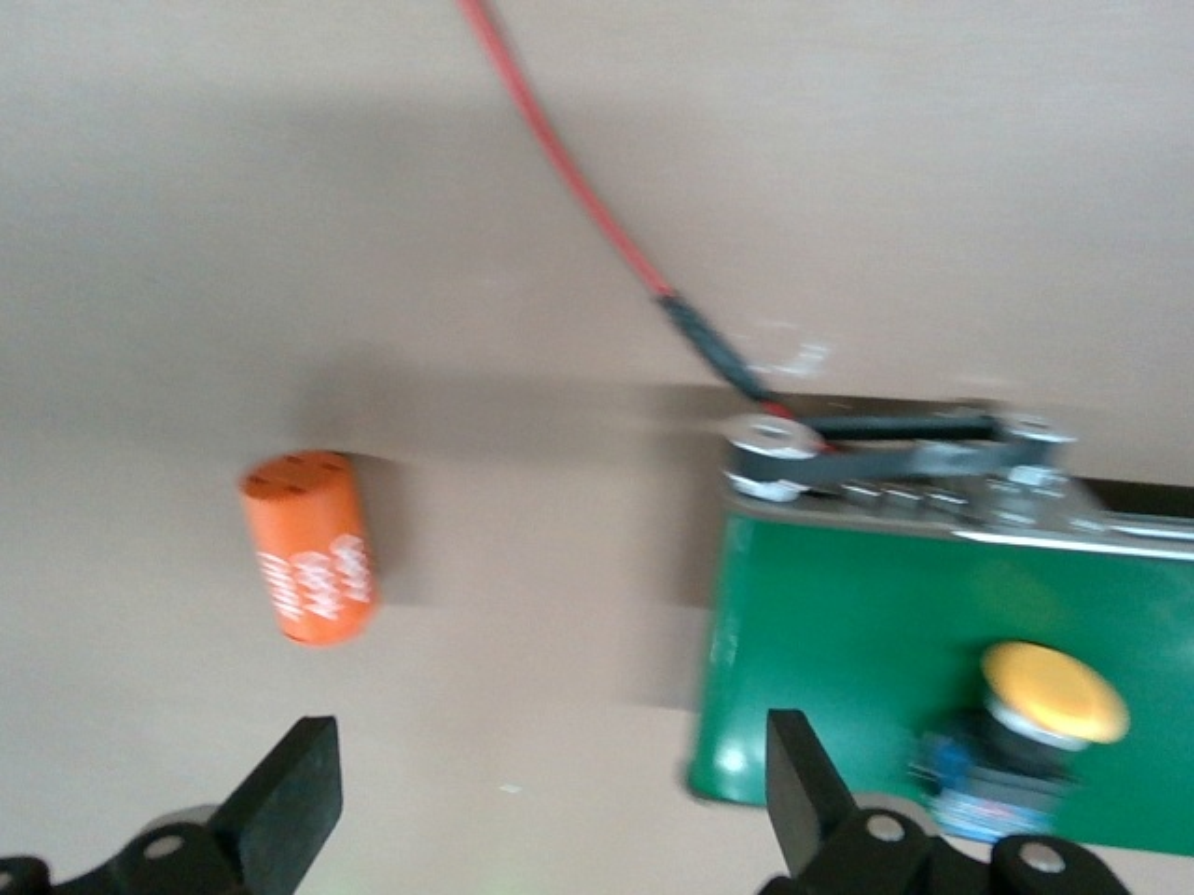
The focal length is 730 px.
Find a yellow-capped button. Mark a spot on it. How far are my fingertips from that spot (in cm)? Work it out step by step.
Where the fingertips would meet: at (557, 728), depth ≈ 16.4 cm
Yellow-capped button: at (1049, 705), depth ≈ 25.3 cm
Ahead = object depth - fingertip depth = 25.3 - 16.4 = 8.9 cm
Right of the fingertips ≈ 16.8 cm
Down from the fingertips ≈ 2.6 cm
Straight-line distance = √(ahead² + right² + down²) = √(8.9² + 16.8² + 2.6²) = 19.2 cm
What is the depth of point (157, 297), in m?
0.303
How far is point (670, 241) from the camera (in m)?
0.273
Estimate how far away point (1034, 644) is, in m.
0.260
